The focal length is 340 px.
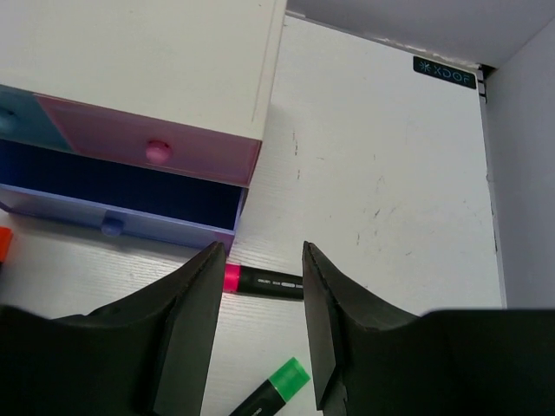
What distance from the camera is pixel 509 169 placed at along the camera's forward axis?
49.3cm

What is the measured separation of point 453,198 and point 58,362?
1.588 ft

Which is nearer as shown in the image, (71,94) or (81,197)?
(71,94)

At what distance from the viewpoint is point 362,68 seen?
0.499 m

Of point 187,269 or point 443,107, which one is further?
point 443,107

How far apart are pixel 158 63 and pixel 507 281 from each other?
0.457m

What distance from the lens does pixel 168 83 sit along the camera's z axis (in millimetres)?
237

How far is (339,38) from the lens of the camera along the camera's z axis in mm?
512

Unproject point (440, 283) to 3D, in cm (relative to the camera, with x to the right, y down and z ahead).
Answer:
(19.2, 8.4, 39.9)

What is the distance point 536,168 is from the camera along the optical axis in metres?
0.452

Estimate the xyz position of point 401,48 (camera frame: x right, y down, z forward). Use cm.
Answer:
(19.9, -26.3, 54.0)

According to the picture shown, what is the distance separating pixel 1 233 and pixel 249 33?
0.943 ft

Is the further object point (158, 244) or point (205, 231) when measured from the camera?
point (158, 244)

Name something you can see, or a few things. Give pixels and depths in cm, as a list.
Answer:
- pink highlighter [264,282]: 34.5 cm
- pink drawer [147,147]: 25.4 cm
- green highlighter [276,390]: 31.0 cm
- blue drawer [17,117]: 24.8 cm
- open blue-purple drawer [121,227]: 31.4 cm

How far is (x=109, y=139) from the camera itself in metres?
0.259

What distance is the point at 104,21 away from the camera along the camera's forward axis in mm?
246

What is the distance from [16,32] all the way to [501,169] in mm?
573

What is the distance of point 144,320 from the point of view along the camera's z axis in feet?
0.218
